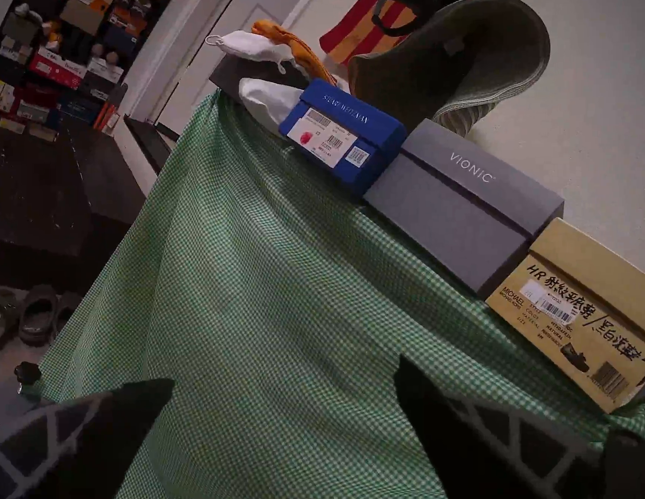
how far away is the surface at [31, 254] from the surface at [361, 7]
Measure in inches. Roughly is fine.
48 in
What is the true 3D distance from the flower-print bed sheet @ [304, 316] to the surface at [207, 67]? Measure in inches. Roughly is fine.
No flower-print bed sheet in view
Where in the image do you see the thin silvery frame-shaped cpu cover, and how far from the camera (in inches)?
Not visible
